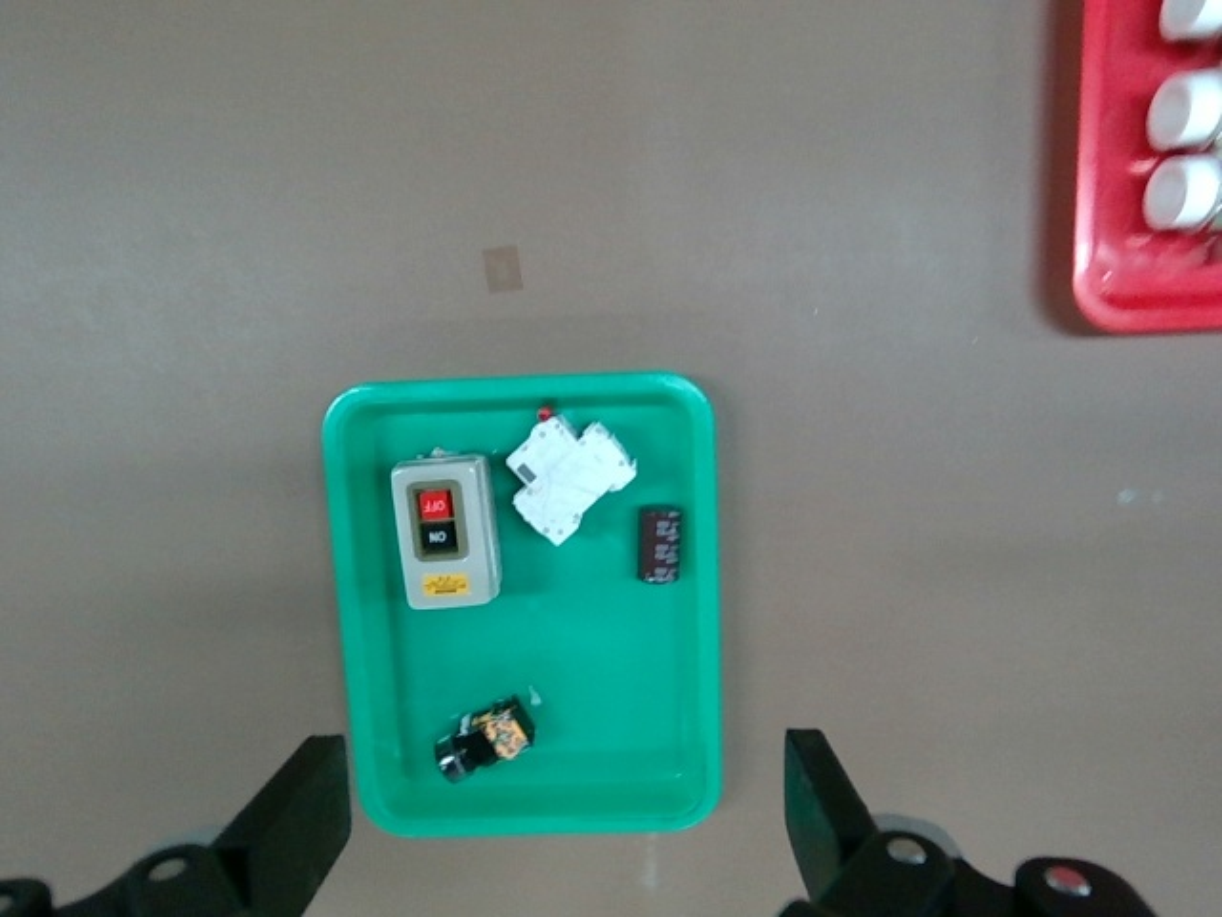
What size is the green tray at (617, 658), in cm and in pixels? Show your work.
Actual size ≈ 33.1 cm
Opposite edges: (517, 376), (530, 831)
Apparent size = sqrt((530 - 517)^2 + (831 - 376)^2) = 455 px
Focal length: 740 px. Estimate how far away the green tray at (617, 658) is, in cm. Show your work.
Distance = focal length * actual size / apparent size = 740 * 33.1 / 455 = 53.8 cm
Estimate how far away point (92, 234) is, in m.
0.51
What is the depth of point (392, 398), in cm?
49.8
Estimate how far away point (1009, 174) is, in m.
0.49
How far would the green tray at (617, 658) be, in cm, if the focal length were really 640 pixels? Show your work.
Distance = focal length * actual size / apparent size = 640 * 33.1 / 455 = 46.6 cm
